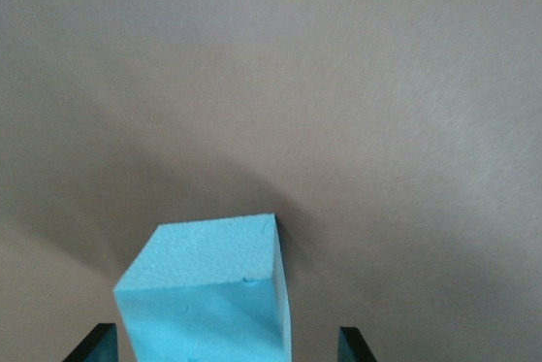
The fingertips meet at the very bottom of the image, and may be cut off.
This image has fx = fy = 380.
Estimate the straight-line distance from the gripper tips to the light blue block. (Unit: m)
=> about 0.045 meters
